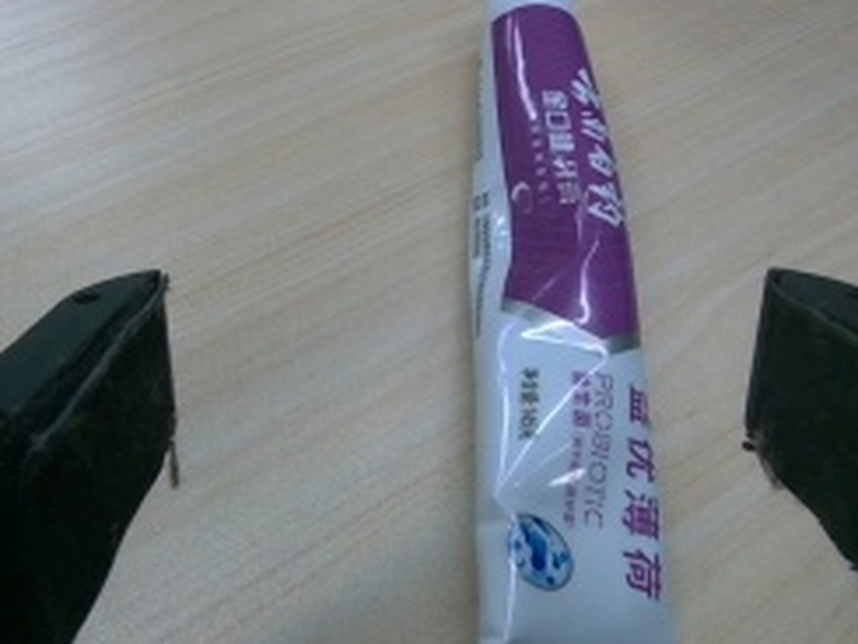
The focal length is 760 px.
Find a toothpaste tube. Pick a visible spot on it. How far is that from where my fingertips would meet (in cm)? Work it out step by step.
Where the fingertips would meet: pixel (467, 306), depth ≈ 11.4 cm
Toothpaste tube: pixel (576, 614), depth ≈ 12.1 cm
Ahead = object depth − fingertip depth = 12.1 − 11.4 = 0.7 cm
Right of the fingertips ≈ 1.8 cm
Down from the fingertips ≈ 5.0 cm
Total distance = √(ahead² + right² + down²) = √(0.7² + 1.8² + 5.0²) = 5.4 cm
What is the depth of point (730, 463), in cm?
16.1
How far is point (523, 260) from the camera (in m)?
0.168
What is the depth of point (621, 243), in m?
0.168
